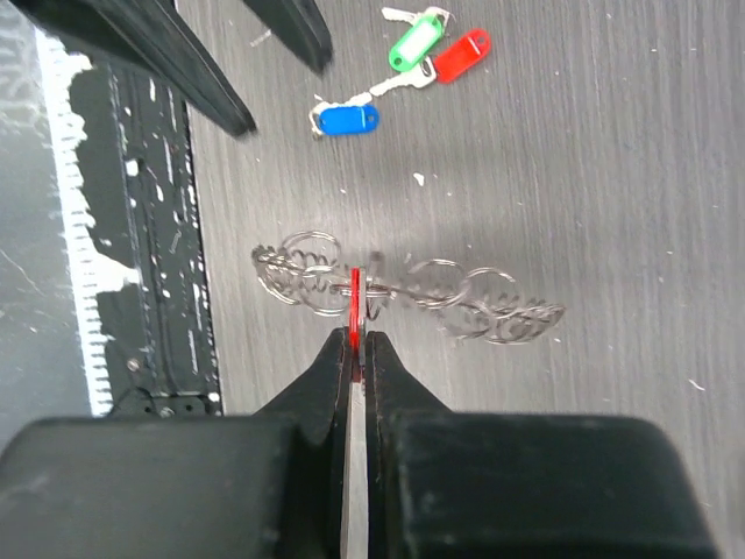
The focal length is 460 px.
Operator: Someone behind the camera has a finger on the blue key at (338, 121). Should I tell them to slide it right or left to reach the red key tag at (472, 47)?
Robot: right
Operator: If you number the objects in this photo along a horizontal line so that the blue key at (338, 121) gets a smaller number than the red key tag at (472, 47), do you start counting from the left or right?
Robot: left
